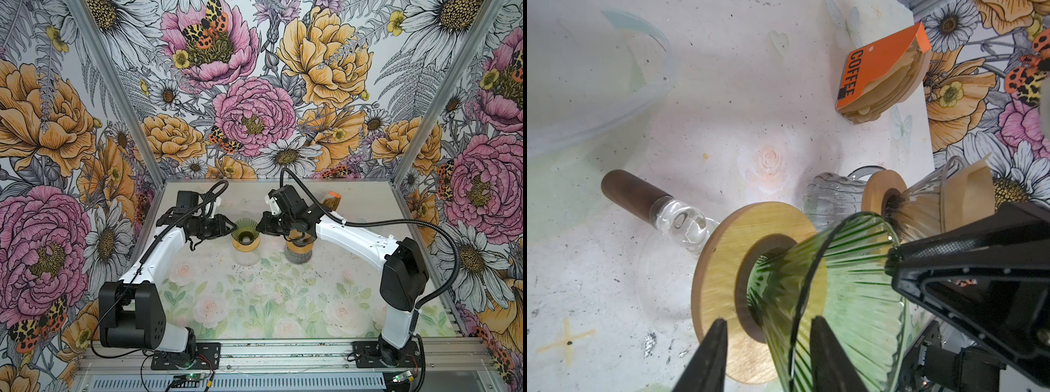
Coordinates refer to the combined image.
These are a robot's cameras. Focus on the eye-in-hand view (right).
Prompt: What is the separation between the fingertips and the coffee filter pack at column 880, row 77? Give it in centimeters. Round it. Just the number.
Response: 39

